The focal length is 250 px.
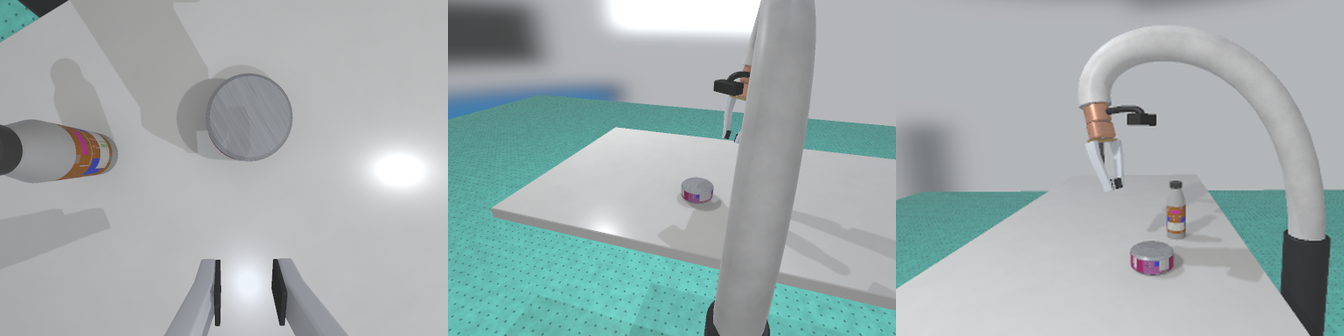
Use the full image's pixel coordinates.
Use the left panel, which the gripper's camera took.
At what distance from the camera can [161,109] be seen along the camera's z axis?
0.872ft

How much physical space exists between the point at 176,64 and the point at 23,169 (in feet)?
0.575

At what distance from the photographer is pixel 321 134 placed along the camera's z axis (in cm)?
27.3

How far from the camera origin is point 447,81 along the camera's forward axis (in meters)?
0.276

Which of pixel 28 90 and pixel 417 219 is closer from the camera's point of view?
pixel 28 90

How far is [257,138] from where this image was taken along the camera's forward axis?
236 mm

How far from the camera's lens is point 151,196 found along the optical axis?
26.9 cm

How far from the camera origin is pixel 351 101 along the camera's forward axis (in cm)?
27.3

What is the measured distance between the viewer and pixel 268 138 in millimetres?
236

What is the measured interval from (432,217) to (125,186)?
0.348 m

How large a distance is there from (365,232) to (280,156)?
12.9 centimetres

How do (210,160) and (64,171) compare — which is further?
(210,160)

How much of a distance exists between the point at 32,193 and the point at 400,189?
1.334 ft

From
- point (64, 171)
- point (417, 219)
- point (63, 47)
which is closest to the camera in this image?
point (64, 171)

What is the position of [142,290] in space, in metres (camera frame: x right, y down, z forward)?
(-0.090, 0.135, 0.272)

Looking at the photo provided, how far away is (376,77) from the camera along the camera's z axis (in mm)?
273

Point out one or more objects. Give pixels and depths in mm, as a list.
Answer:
- bottle (53, 152): 164 mm
- can (248, 117): 235 mm

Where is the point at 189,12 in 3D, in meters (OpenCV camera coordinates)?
(-0.036, -0.166, 0.263)
